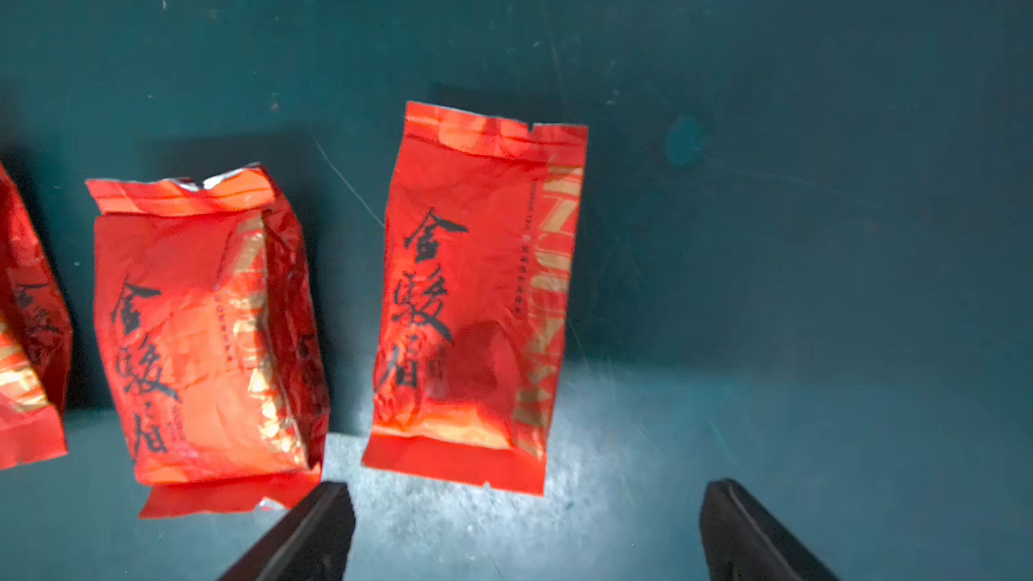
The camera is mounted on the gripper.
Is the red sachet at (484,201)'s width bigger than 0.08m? no
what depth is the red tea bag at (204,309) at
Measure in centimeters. 12.2cm from the camera.
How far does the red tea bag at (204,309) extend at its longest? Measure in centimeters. Best guess, 9.5cm.
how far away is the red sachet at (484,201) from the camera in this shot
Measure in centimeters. Maybe 11.8cm.
